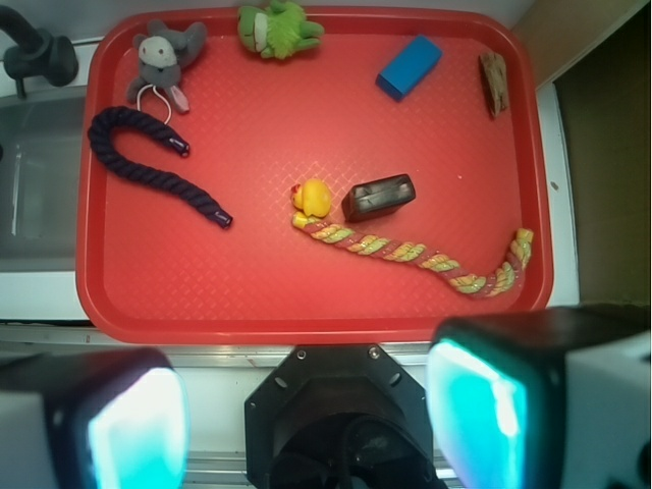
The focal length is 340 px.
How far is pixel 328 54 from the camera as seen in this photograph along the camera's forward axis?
31.4cm

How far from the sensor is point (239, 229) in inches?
11.72

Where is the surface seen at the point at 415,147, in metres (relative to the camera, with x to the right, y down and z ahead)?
(0.097, -0.094, 0.308)

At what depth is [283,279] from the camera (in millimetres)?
295

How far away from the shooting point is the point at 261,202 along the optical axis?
300mm

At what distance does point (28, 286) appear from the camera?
0.976 feet

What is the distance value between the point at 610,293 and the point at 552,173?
0.12 meters

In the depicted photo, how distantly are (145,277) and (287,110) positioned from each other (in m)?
0.20

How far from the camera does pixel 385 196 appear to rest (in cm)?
27.0

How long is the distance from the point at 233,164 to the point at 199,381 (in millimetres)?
196

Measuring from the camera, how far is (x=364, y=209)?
27.0 centimetres

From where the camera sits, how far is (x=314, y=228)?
0.959 feet

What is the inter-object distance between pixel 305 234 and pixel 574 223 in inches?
10.43

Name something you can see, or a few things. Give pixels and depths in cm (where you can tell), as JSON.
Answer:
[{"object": "green frog", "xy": [276, 26], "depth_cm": 28.5}, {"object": "gray animal", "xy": [159, 61], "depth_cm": 27.7}, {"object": "dark blue rope", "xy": [145, 174]}, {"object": "red tray", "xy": [256, 295], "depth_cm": 29.4}]

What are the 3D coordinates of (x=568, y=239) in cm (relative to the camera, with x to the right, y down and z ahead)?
(25.3, -0.9, 31.2)
